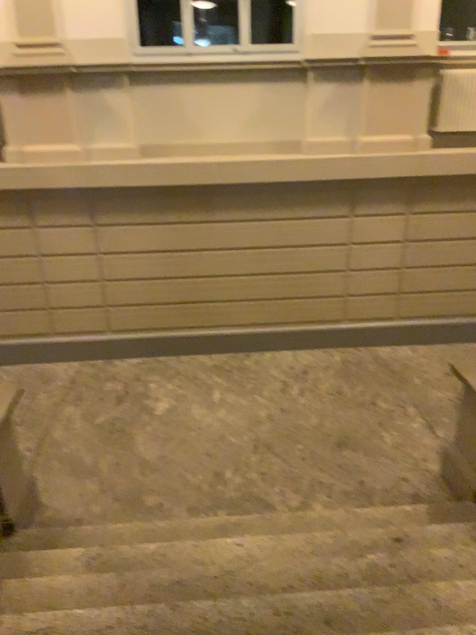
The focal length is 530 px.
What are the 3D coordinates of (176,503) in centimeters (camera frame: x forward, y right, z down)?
(389, -45, 143)

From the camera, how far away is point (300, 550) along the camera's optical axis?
3080 mm

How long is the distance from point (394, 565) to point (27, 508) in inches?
96.3

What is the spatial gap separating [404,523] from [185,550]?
1.45 meters

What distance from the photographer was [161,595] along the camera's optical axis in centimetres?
270

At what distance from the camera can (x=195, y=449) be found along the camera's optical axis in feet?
15.0

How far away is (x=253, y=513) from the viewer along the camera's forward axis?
12.2 feet

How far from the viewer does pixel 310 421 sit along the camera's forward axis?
4918 millimetres

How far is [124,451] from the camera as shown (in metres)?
4.56

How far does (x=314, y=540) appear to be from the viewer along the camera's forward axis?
10.6 feet

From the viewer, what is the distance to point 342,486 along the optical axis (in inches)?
160

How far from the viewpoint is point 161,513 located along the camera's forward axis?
12.3 ft

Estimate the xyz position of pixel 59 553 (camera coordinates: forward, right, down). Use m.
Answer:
(3.19, -1.08, 1.47)

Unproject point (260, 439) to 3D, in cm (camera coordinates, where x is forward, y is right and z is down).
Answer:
(470, 21, 115)
